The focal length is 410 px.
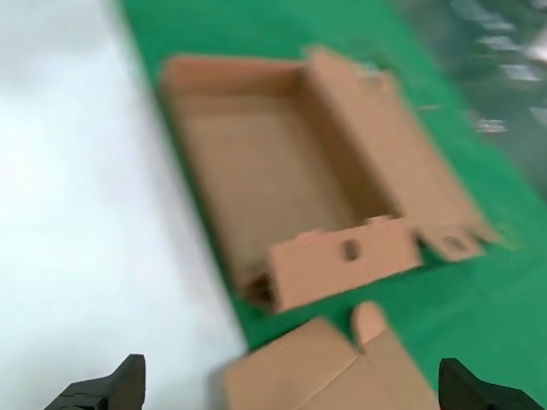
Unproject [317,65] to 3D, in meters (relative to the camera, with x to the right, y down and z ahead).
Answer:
(0.054, -0.173, 0.505)

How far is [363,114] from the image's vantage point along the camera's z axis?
516 millimetres

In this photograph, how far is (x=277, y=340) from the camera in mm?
314

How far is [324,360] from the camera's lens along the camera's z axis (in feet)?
1.097

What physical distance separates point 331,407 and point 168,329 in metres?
0.133

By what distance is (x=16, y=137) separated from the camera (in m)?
0.331

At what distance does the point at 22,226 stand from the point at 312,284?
8.64 inches

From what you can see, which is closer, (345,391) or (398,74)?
(345,391)

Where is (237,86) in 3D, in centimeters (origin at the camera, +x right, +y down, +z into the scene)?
(-4.3, -13.9, 47.9)

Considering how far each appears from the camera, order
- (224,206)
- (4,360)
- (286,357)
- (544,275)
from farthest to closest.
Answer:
(544,275) > (224,206) > (286,357) > (4,360)

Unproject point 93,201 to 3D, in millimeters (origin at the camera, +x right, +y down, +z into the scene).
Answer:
(-146, -3, 332)

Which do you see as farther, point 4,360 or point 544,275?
point 544,275

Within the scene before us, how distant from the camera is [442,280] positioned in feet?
1.564

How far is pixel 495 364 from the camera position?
0.444 m

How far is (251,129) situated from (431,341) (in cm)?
29.5

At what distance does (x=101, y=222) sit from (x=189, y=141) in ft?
0.374

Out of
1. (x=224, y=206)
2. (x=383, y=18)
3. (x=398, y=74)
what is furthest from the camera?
(x=383, y=18)

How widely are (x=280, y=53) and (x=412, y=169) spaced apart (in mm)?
244

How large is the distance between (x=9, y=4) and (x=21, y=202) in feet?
0.801

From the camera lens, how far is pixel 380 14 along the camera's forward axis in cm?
79.3

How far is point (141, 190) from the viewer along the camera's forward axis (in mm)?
358

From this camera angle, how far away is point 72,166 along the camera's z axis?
340 mm

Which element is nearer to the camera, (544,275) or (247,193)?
(247,193)
